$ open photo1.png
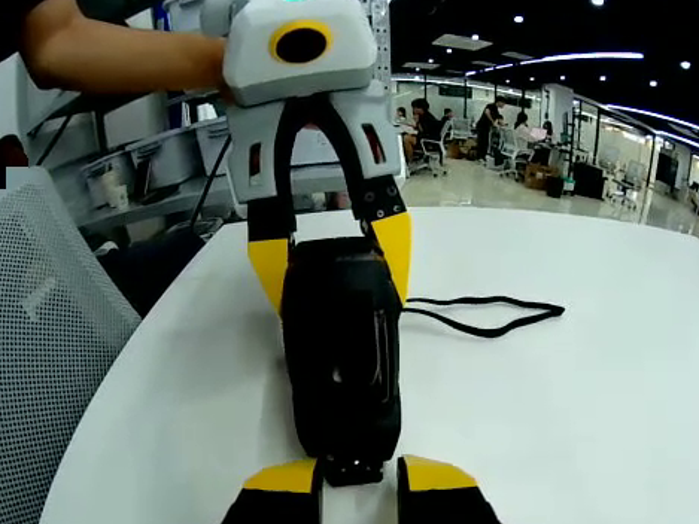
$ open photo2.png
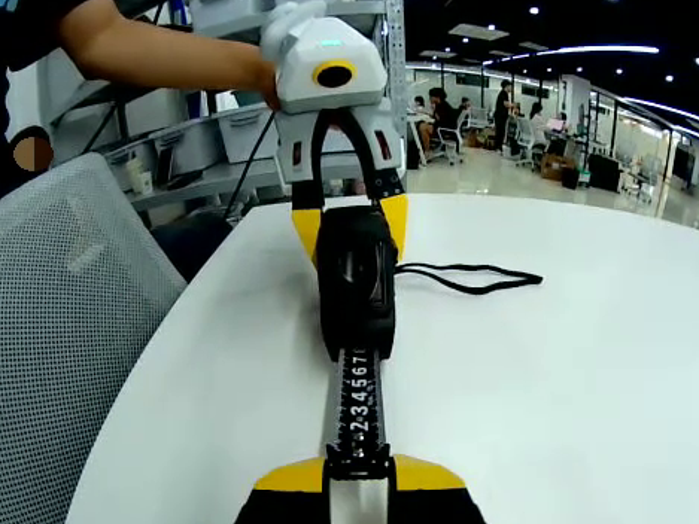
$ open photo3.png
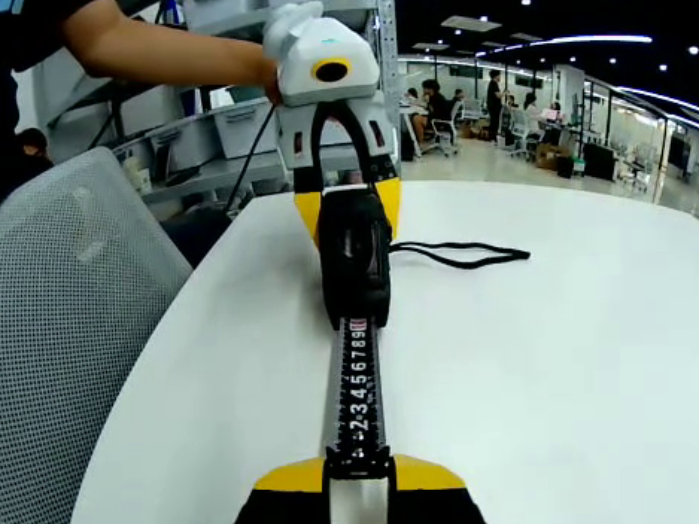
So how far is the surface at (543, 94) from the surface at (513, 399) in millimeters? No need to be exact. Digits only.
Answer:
6519
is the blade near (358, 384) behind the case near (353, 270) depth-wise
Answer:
no
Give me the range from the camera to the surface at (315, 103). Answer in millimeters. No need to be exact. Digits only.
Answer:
239
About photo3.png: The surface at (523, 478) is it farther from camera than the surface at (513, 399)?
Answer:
no
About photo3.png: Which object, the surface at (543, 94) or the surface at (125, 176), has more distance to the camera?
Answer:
surface at (543, 94)
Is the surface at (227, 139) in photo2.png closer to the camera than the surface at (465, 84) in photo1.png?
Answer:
yes
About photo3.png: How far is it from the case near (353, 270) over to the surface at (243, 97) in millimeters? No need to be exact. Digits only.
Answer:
1289
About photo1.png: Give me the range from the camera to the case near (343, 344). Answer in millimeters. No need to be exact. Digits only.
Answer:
106
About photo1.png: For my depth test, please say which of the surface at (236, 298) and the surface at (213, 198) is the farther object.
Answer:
surface at (213, 198)
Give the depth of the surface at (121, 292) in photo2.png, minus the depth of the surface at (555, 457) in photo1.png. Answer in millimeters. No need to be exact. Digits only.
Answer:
139
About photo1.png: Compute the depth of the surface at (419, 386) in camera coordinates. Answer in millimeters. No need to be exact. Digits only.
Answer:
164
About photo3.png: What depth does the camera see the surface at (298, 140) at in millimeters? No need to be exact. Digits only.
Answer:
242
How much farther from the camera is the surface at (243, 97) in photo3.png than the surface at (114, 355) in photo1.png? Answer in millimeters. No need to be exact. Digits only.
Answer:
950
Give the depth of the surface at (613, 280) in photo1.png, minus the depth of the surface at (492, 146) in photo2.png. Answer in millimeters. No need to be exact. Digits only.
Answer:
-4633
